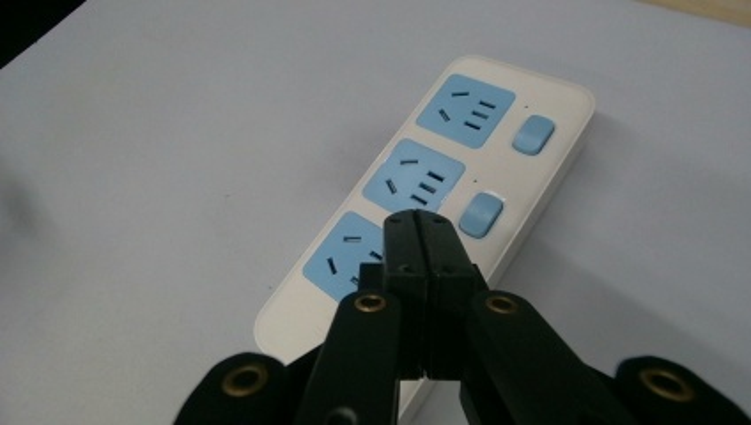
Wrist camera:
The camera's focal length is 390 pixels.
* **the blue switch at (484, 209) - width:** 12 millimeters
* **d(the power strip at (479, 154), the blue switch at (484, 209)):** 26 millimeters
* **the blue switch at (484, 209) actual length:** 18 millimeters
